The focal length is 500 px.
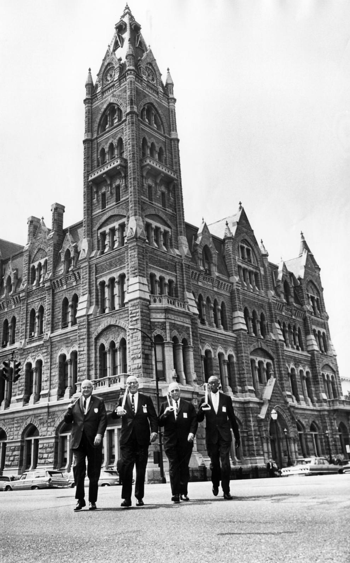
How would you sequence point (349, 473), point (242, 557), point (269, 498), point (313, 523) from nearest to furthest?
point (242, 557)
point (313, 523)
point (269, 498)
point (349, 473)

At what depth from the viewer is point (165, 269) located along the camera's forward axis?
1313 inches

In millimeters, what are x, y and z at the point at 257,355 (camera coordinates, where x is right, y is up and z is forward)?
(6451, -5736, 39000)

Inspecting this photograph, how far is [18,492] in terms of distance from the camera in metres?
20.5

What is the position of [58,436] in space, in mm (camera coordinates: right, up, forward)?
(-7325, -9741, 31422)

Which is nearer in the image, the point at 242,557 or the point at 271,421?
the point at 242,557

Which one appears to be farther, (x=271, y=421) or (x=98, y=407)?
(x=271, y=421)

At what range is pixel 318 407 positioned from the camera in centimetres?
4359

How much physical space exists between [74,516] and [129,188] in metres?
28.6

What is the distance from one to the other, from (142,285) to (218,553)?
87.4 ft

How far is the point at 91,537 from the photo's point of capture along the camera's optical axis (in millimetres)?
4941

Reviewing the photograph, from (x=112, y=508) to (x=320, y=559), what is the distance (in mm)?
5173

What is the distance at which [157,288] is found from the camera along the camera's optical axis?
105ft

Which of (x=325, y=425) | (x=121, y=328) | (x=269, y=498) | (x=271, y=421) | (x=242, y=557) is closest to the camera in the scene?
(x=242, y=557)

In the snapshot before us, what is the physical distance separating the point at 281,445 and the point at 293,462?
4.66 feet

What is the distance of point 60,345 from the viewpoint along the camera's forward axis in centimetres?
3388

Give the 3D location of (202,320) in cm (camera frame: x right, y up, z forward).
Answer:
(194, -278, 3541)

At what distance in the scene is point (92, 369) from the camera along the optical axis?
30.8 m

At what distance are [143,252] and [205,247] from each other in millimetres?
8286

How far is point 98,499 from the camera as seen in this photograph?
35.9ft

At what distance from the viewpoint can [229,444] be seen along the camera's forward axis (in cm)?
870

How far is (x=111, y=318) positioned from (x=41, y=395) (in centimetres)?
770

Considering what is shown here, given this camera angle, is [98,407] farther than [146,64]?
No
